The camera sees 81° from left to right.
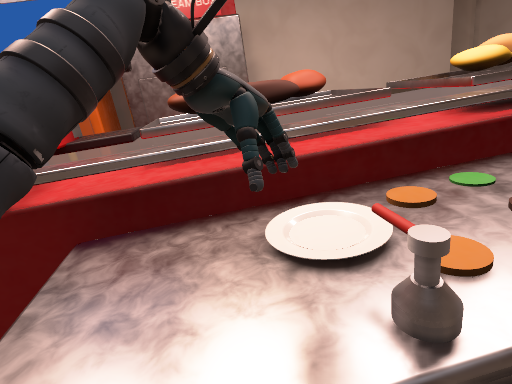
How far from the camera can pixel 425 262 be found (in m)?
0.35

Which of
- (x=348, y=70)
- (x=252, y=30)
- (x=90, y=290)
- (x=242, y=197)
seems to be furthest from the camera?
(x=348, y=70)

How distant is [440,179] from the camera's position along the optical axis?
835 millimetres

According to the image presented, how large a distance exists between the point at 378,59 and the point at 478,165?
2979 millimetres

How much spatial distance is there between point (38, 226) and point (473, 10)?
5.16 meters

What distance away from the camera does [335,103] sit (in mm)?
1134

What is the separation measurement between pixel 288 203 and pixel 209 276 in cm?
35.0

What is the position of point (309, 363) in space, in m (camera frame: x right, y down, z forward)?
(0.063, 0.202, 0.357)

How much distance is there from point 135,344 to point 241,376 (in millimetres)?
169

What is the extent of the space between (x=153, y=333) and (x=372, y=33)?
375.0 centimetres

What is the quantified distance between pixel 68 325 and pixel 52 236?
1.456 feet

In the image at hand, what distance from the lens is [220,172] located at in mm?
875

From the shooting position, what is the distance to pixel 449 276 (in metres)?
0.46

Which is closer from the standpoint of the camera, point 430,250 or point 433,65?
point 430,250

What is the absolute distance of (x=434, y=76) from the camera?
1.60 meters

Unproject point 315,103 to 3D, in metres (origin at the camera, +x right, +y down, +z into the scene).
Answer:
(0.220, -0.328, 1.120)

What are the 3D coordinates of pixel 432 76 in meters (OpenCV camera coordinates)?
(0.935, -0.612, 1.602)

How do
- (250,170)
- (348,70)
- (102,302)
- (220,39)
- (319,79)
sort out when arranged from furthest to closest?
(348,70)
(220,39)
(319,79)
(102,302)
(250,170)

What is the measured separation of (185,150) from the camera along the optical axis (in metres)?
0.78

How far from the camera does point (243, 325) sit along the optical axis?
0.43 m

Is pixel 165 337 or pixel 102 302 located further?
pixel 102 302

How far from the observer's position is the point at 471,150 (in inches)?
39.66

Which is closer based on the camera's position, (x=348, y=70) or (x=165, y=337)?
(x=165, y=337)
